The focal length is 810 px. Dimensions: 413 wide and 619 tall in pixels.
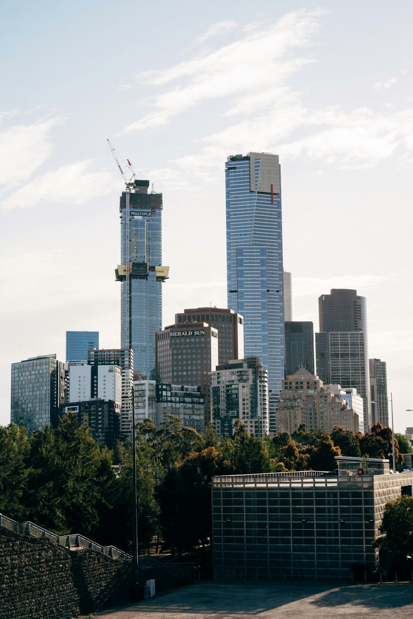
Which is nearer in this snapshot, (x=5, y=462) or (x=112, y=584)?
(x=112, y=584)

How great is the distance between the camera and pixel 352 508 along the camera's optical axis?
70325mm

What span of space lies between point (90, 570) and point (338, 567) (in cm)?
2241

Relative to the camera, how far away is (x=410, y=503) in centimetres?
7121

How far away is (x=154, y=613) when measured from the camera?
5789 centimetres

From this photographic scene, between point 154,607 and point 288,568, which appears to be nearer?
point 154,607

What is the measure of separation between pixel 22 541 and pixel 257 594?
20530 millimetres

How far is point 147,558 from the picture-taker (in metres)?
69.1

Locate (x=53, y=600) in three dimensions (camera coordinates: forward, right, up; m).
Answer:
(56.18, -10.66, -20.32)

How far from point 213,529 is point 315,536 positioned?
370 inches

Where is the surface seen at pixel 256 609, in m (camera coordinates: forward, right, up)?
(58.00, 3.61, -21.57)

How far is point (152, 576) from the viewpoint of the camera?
6658cm

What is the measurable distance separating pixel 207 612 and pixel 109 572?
356 inches

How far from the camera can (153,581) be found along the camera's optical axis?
6471cm

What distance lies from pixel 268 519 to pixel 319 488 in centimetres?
536

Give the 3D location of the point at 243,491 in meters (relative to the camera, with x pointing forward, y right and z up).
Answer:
(73.07, 3.36, -16.47)

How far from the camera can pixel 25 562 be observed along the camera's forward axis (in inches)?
2124

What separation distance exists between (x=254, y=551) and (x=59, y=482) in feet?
67.1

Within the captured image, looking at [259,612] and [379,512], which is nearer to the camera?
[259,612]

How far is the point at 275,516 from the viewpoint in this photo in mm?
71683

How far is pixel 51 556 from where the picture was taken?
5654cm
